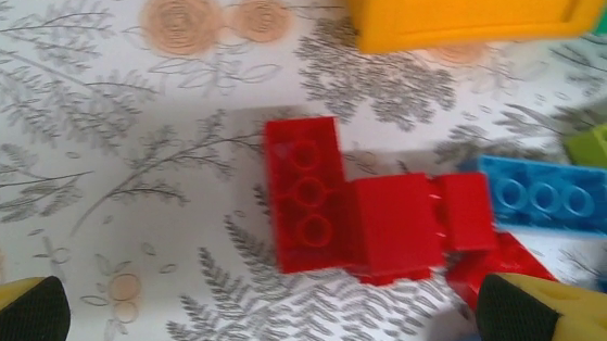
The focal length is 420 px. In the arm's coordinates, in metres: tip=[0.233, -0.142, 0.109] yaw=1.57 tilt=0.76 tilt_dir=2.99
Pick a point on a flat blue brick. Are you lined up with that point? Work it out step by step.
Flat blue brick: pixel (547, 193)
Going straight down, the gripper lands at: (239, 284)
Error right in the image ≈ 0.140 m
Error up in the image ≈ 0.036 m
Image right, in the arm's axes = (cos(yaw), sin(yaw)) = (cos(1.57), sin(1.57)) = (0.001, 1.000)
Image up, in the arm's axes = (-sin(yaw), cos(yaw)) = (-1.000, 0.001)
Move = error right · image right + error up · image up = 0.140 · (0.001, 1.000) + 0.036 · (-1.000, 0.001) = (-0.036, 0.140) m
New position = tip + move = (0.233, -0.142) + (-0.036, 0.140) = (0.197, -0.002) m
Length of the move = √((-0.036)² + 0.140²) = 0.145 m
Lined up (within 0.02 m)? 0.145 ≥ 0.02, so no
